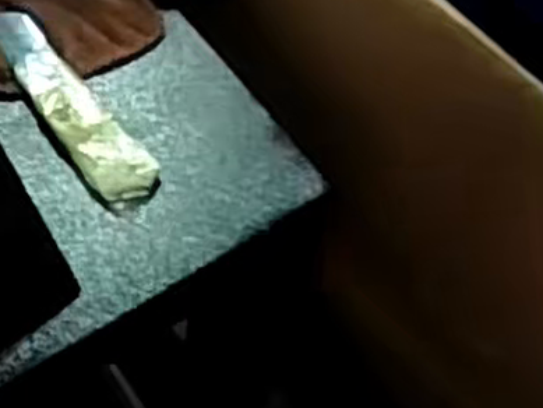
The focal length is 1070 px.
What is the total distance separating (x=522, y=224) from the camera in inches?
16.79

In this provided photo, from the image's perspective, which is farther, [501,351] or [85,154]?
[501,351]

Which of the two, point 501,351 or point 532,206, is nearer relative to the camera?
point 532,206

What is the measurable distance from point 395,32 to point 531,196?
0.259 ft

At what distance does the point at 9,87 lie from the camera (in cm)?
43.1

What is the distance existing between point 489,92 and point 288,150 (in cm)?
7.8

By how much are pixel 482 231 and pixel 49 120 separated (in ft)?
0.581

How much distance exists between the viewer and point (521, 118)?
404 millimetres

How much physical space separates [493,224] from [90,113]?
0.164 meters

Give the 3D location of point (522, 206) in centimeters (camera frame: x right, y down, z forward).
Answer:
(9.2, 0.1, 42.2)

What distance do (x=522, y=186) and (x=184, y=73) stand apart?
139 millimetres

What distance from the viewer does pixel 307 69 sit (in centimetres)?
46.9

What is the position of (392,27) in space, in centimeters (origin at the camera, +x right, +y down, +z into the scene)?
(4.5, -6.8, 42.5)

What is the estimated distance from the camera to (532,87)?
40.0cm

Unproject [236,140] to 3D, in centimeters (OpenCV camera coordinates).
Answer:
(-1.4, -2.5, 43.1)

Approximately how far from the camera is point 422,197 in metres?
0.460

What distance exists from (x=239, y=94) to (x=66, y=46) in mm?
75

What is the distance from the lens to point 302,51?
46.5 centimetres

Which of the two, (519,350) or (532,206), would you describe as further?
(519,350)

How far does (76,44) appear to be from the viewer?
443mm

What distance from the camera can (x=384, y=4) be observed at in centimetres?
42.5
